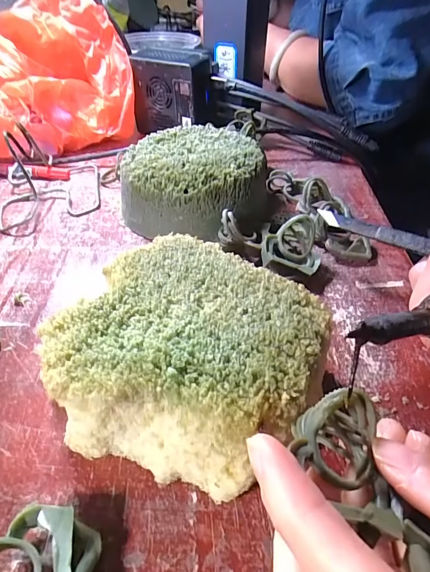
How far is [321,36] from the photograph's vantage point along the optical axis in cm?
40.3

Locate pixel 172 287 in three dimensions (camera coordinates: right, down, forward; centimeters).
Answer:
(-1.9, 0.1, 15.9)

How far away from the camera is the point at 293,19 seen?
55.3cm

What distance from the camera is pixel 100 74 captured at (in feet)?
1.14

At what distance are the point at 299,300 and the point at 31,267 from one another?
0.18 metres

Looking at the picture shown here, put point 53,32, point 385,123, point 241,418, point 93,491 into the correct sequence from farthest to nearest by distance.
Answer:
point 385,123
point 53,32
point 93,491
point 241,418

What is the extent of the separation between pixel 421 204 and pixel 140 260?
64.0 cm

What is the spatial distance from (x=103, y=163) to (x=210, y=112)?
118mm

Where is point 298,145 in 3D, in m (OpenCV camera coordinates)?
(0.082, -0.139, 0.354)

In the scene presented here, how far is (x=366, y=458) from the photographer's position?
11.1 cm

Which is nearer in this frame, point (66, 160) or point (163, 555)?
point (163, 555)

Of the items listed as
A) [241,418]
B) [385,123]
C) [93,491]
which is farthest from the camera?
[385,123]

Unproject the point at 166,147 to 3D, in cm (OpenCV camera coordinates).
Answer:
(-3.6, -10.2, 26.4)

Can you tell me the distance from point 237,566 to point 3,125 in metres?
0.35

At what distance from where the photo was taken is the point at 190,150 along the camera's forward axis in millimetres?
256

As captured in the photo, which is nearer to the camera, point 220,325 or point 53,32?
point 220,325

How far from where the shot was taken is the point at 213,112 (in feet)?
1.19

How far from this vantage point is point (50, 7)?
33.9 cm

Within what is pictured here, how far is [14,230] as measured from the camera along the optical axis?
0.858ft

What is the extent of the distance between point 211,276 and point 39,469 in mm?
106

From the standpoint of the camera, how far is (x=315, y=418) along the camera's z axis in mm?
109

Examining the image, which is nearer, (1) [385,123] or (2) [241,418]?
(2) [241,418]

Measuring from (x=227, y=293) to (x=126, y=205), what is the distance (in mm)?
135
